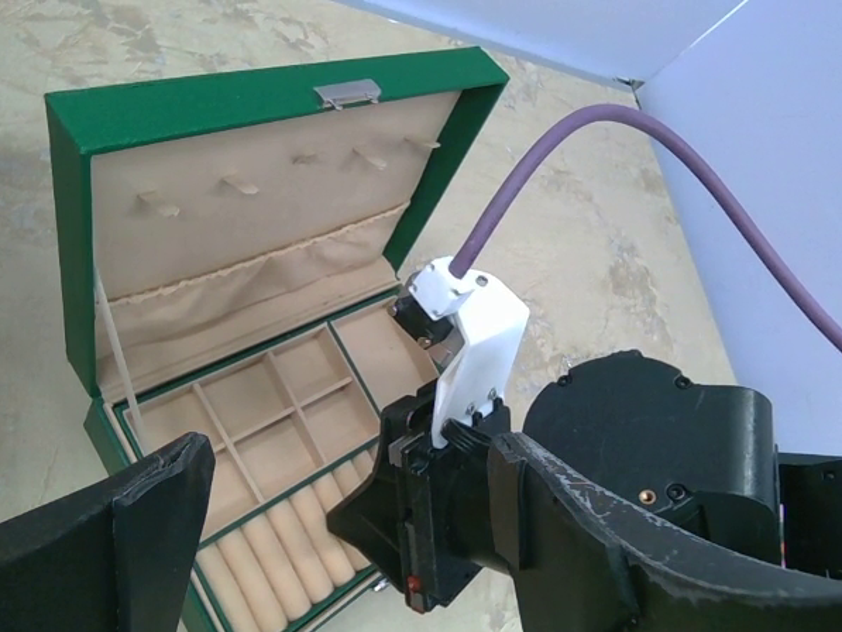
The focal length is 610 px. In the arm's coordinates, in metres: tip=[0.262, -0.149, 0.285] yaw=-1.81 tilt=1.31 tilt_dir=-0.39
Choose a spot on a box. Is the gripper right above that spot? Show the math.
Box: pixel (250, 182)
Spot straight below the gripper: (158, 555)
Error right in the picture: about -0.011 m (measured parallel to the ground, though from here the point appears right of the landing spot)
Error up in the picture: about 0.153 m
Picture right, in the arm's axes = (cos(yaw), sin(yaw)) = (cos(-1.81), sin(-1.81)) = (-0.237, -0.972)
Picture up, in the arm's axes = (-sin(yaw), cos(yaw)) = (0.972, -0.237)
Move = error right * picture right + error up * picture up = -0.011 * (-0.237, -0.972) + 0.153 * (0.972, -0.237) = (0.151, -0.026) m
Target = tip + move = (0.262, -0.149) + (0.151, -0.026) = (0.413, -0.175) m
Distance to move = sqrt(0.151^2 + (-0.026)^2) = 0.153 m
Lined up (within 0.02 m)? 0.153 >= 0.02, so no
